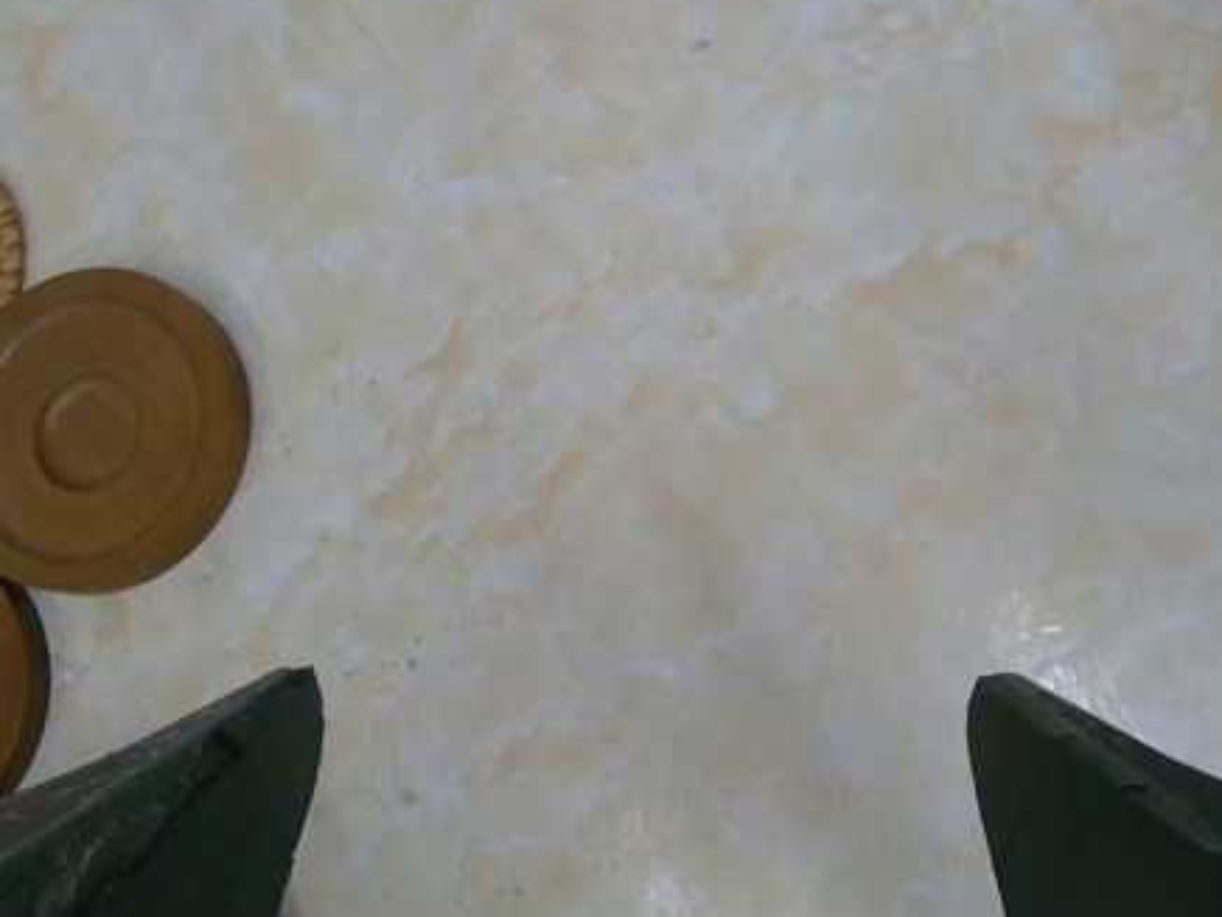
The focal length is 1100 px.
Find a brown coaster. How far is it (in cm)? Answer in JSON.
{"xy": [96, 408], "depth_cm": 36.2}
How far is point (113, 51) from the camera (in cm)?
39.2
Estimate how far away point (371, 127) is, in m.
0.370
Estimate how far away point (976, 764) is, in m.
0.148
